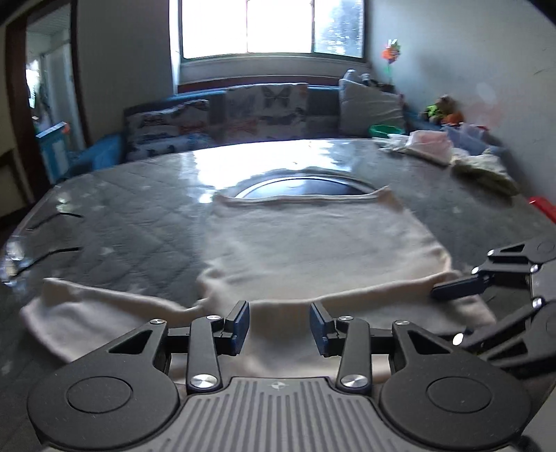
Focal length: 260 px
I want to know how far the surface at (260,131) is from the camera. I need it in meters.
Its depth is about 1.691m.
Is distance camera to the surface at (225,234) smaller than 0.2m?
No
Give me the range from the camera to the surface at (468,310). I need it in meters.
About 0.192m from the camera.
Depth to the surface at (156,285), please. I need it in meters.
Close to 0.243m.
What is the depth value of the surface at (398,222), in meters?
The camera is 0.332m from the surface at (398,222).
